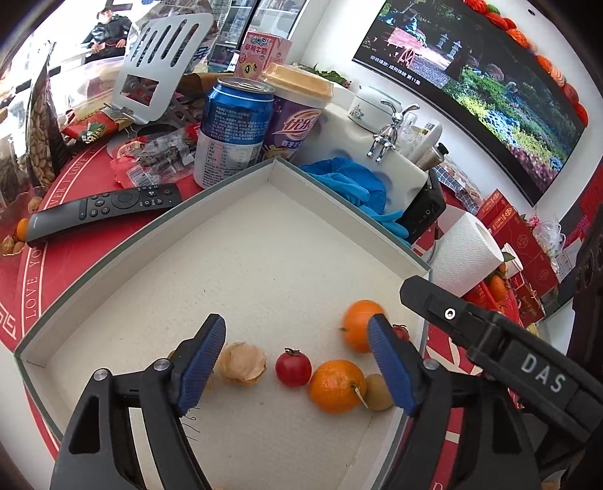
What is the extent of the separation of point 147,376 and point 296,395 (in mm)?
98

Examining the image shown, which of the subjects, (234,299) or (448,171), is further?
(448,171)

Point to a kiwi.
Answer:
(378, 392)

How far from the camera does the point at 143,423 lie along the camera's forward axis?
0.08m

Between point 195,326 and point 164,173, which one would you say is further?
point 164,173

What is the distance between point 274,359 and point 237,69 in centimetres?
30.1

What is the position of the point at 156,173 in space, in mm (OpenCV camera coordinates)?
(-138, -84, 190)

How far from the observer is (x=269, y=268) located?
0.602ft

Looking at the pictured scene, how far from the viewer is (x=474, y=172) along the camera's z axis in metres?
1.32

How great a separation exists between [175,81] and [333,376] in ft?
0.87

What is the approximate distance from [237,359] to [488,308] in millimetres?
323

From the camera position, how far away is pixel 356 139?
23.5 cm

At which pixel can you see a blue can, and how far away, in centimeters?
(234, 136), 17.0 centimeters

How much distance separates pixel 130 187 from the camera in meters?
0.17

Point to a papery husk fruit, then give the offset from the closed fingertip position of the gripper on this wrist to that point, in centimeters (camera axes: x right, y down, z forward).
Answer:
(241, 363), offset (-2.8, 2.0, -2.2)

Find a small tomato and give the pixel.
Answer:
(400,332)

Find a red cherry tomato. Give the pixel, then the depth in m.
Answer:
[293, 368], 0.125 m

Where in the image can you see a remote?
(101, 210)

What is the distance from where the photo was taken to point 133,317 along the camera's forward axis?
0.12m

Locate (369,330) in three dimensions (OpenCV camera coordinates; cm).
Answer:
(3.7, 3.7, 10.9)

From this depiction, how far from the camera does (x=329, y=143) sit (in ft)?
0.82

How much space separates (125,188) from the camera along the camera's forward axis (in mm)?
159

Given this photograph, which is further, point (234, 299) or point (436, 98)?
point (436, 98)
